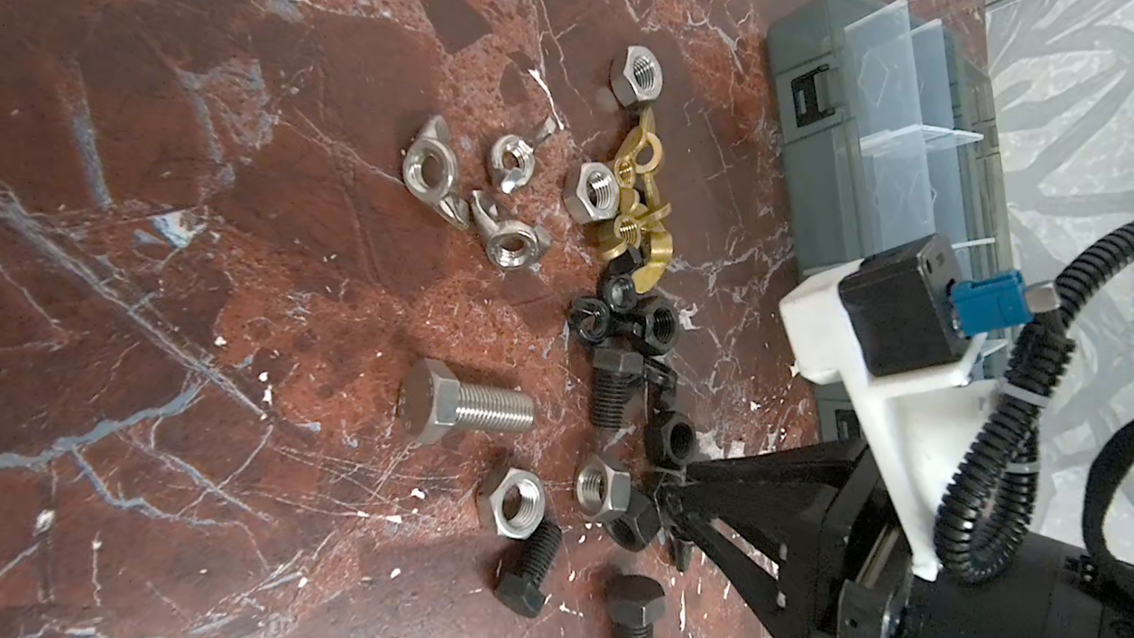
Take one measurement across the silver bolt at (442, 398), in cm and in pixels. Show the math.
Physical size ≈ 4.3 cm
Edge pixels: (398, 404), (514, 390)
Apparent size = √((514 - 398)² + (404 - 390)²) = 117 px
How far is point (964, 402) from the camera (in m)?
0.17
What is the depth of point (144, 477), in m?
0.17
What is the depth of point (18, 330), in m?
0.15
